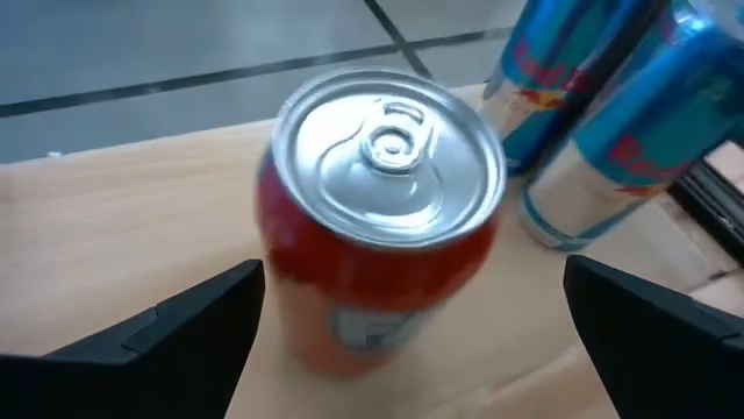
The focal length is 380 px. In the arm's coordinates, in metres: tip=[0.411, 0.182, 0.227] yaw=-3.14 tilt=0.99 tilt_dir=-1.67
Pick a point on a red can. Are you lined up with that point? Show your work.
Red can: at (378, 221)
Going straight down, the gripper lands at: (409, 278)
Error right in the picture ≈ -0.014 m
Error up in the picture ≈ 0.000 m
Picture right, in the arm's axes = (cos(yaw), sin(yaw)) = (cos(-3.14), sin(-3.14)) = (-1.000, -0.002)
Picture up, in the arm's axes = (-sin(yaw), cos(yaw)) = (0.002, -1.000)
Move = error right * picture right + error up * picture up = -0.014 * (-1.000, -0.002) + 0.000 * (0.002, -1.000) = (0.014, 0.000) m
Target = tip + move = (0.411, 0.182) + (0.014, 0.000) = (0.425, 0.182) m
Length of the move = sqrt(0.014^2 + 0.000^2) = 0.014 m
Lined up (within 0.02 m)? 0.014 < 0.02, so yes
